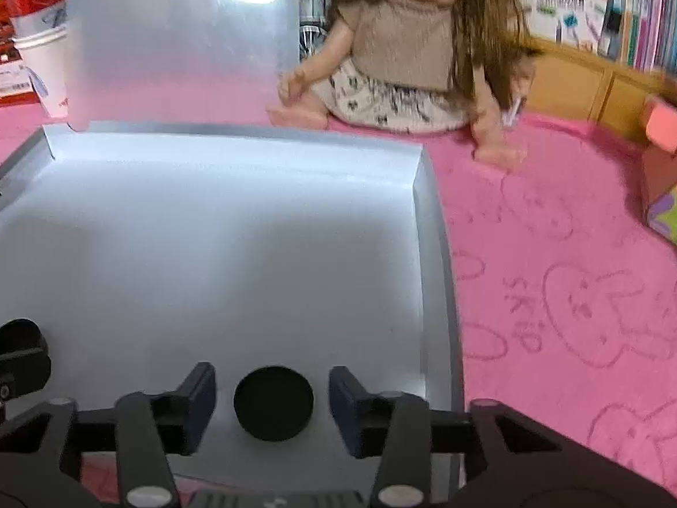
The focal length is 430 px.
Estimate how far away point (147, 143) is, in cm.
30.4
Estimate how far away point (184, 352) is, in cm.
20.1
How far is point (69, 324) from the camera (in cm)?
21.1
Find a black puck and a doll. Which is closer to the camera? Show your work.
Black puck: at (273, 401), depth ≈ 17.8 cm
Doll: at (421, 51), depth ≈ 31.2 cm
Compare the depths: 17.8 < 31.2
Closer to the camera: black puck
